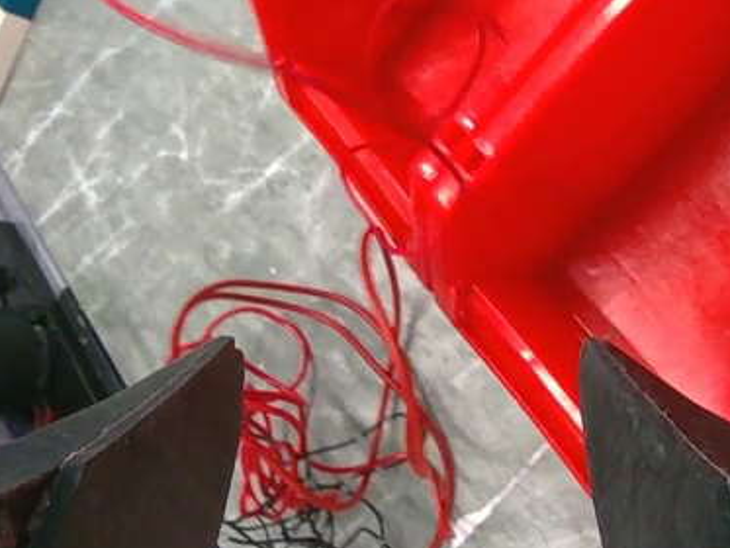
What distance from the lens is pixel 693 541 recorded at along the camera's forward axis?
0.08 meters

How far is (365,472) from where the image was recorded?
0.30 m

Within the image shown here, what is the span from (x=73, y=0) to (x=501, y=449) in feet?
1.30

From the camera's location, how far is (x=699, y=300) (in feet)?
0.78

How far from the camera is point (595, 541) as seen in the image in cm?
25.8

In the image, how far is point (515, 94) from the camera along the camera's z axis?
200 millimetres

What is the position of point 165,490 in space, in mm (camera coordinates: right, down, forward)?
(-27, 30, 109)

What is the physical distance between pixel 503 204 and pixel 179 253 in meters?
0.23

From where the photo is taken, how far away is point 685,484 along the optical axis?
8.1 centimetres

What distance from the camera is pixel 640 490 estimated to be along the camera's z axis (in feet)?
0.33

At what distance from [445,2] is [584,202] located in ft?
0.38

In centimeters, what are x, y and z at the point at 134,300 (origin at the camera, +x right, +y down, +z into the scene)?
(-12.5, 1.4, 43.2)

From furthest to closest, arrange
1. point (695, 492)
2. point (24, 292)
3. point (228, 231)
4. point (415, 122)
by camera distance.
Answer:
point (24, 292) → point (228, 231) → point (415, 122) → point (695, 492)

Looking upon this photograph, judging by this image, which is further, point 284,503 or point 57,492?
point 284,503

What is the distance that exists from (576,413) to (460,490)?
0.290 ft

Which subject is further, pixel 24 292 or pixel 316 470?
pixel 24 292

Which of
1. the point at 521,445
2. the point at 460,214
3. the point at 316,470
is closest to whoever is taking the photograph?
the point at 460,214

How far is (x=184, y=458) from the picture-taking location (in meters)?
0.12

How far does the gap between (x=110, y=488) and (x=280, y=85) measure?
9.52 inches

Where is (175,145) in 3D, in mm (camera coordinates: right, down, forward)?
(-100, -69, 420)

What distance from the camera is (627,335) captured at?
0.832ft

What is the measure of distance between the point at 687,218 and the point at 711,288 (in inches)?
0.96

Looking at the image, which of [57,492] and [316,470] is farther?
[316,470]
